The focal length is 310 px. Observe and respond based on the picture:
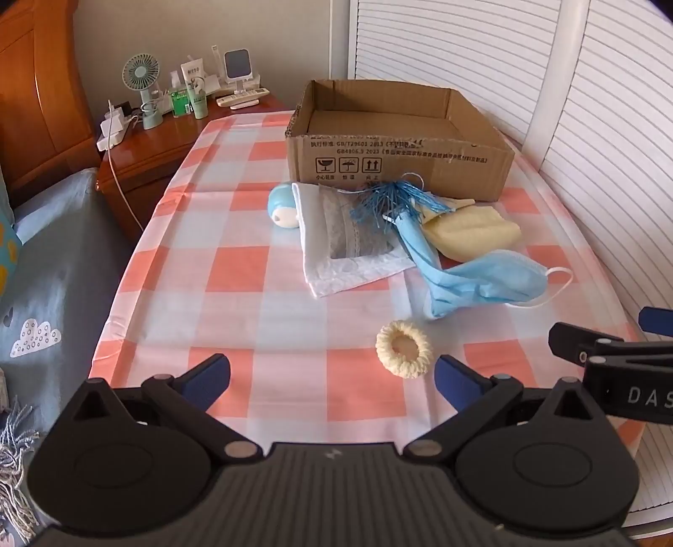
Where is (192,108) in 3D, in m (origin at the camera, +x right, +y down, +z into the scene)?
(-0.375, -0.459, 0.679)

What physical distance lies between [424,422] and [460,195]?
0.851ft

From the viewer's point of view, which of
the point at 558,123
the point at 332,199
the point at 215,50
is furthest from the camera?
the point at 215,50

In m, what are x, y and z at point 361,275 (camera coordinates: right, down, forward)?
(0.024, -0.006, 0.279)

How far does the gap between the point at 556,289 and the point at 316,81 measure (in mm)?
462

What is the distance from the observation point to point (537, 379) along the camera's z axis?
0.692 ft

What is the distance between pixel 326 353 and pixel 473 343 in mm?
121

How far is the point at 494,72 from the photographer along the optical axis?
0.472m

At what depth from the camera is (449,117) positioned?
473mm

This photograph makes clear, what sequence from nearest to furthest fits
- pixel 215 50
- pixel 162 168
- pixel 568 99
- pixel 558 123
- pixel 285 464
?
pixel 285 464 < pixel 568 99 < pixel 558 123 < pixel 162 168 < pixel 215 50

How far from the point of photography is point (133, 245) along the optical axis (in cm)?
66.2

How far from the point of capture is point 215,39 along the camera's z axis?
699 millimetres

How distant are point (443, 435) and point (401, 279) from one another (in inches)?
8.67

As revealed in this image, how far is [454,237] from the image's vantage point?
10.43 inches

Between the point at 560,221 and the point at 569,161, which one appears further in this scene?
the point at 569,161

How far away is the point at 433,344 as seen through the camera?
0.782 ft

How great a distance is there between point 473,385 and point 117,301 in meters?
0.317

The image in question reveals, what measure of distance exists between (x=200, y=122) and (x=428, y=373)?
72.7 centimetres

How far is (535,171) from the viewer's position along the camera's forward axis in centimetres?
41.7

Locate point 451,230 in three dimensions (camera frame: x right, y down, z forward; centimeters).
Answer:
(10.6, -4.7, 26.9)

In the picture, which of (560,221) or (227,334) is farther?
(560,221)

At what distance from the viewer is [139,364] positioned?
0.731 feet

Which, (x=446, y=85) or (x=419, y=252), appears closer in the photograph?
(x=419, y=252)
